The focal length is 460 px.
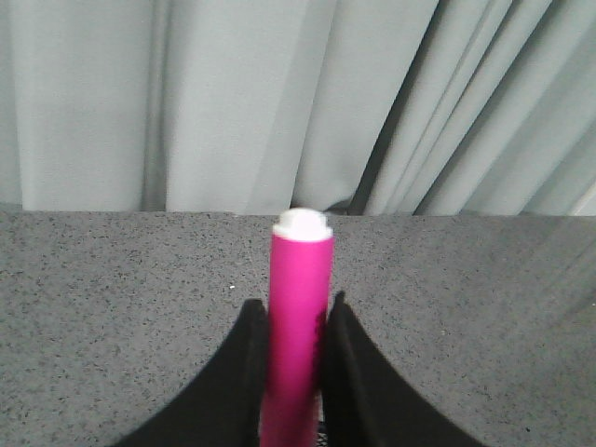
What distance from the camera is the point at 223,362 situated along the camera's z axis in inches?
3.25

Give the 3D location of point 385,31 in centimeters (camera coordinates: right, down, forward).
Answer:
(7.7, -15.4, 41.0)

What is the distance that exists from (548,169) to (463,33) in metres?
0.288

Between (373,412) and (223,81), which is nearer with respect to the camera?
(373,412)

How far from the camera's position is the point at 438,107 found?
1.556 feet

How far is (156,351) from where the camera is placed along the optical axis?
316 millimetres

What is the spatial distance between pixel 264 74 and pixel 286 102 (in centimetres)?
3.3

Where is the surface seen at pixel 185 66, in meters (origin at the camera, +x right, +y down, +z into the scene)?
(-0.084, -0.103, 0.343)

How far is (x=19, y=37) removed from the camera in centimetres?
27.2

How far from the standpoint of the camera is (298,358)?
100mm

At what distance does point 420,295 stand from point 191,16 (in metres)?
0.323

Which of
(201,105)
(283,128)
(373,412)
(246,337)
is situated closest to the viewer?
(373,412)

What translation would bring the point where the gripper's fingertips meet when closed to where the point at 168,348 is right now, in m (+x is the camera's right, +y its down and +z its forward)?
(-0.090, 0.067, 0.205)

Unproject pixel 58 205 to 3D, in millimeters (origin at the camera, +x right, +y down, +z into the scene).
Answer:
(-189, 0, 364)

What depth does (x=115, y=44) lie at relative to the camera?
11.80 inches

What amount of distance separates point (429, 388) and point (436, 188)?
0.289 meters

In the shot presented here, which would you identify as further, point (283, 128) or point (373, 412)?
point (283, 128)

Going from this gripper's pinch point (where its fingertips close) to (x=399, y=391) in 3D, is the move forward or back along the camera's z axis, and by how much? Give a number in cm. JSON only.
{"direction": "back", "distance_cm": 4.1}

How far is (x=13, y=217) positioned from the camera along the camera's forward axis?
1.186 feet

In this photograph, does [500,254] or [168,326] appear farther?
[500,254]

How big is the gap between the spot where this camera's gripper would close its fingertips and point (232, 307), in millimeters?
259

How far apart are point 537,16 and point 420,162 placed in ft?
0.591

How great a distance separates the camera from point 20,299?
314 mm

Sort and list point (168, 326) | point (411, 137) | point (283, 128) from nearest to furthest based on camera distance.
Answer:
point (168, 326) → point (283, 128) → point (411, 137)

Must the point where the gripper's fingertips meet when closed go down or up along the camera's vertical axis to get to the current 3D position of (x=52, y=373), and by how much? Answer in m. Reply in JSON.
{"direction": "down", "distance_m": 0.070}

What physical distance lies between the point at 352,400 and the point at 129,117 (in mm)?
319

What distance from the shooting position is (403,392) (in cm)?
7.5
